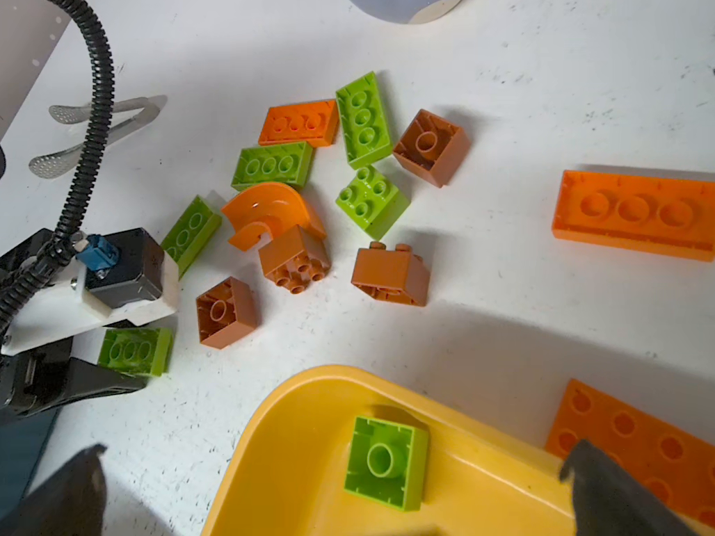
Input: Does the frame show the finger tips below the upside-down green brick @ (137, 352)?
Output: Yes.
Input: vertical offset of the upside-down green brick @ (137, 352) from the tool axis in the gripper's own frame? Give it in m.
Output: Move the gripper 0.153 m down.
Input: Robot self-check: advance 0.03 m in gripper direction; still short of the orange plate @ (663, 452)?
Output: yes
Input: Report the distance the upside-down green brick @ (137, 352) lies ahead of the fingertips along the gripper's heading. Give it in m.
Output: It's 0.195 m.
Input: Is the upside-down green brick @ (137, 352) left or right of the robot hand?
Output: left
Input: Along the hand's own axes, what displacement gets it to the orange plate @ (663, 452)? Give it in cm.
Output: It's 12.2 cm to the right, 6.9 cm down and 5.4 cm forward in the gripper's frame.
